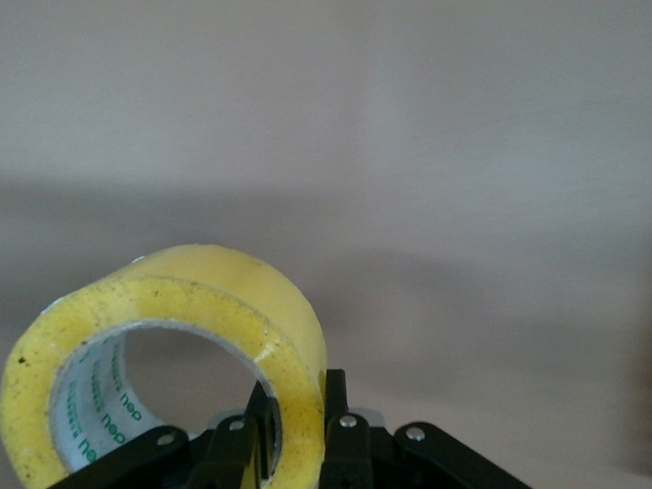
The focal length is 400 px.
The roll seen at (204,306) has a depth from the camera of 11.5 cm.
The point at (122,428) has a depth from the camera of 15.8 cm.
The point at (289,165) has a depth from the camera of 31.7 cm.
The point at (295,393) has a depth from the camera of 12.4 cm.
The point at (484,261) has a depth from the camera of 31.0 cm.
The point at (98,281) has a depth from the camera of 11.9 cm.
